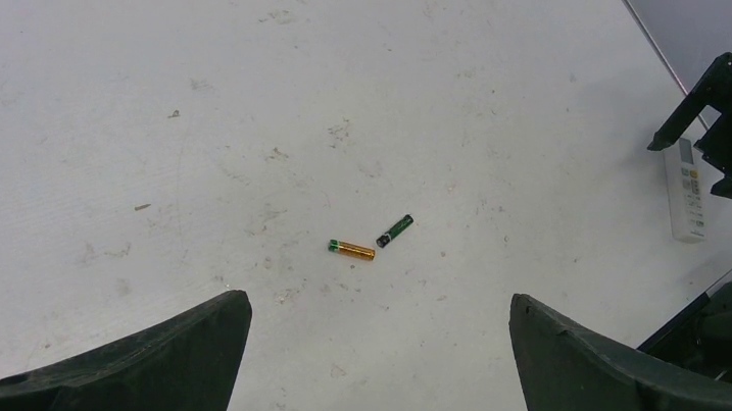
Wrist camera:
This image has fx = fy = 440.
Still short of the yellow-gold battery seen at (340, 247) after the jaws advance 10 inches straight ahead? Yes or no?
no

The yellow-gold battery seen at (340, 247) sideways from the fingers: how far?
2 inches left

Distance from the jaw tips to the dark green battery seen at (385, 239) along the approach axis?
8 inches

